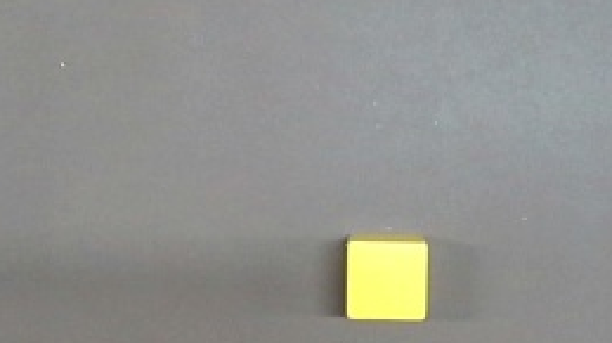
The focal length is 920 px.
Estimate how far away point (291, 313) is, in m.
0.627
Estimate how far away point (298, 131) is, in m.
0.610
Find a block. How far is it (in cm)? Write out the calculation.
Position in the image: (383, 263)
Opposite edges: (386, 235), (386, 320)
Apparent span = 320 - 235 = 85 px
True span ~ 5.4 cm
Distance = focal length * true span / apparent span = 920 * 5.4 / 85 = 58.4 cm
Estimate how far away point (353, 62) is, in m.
0.602
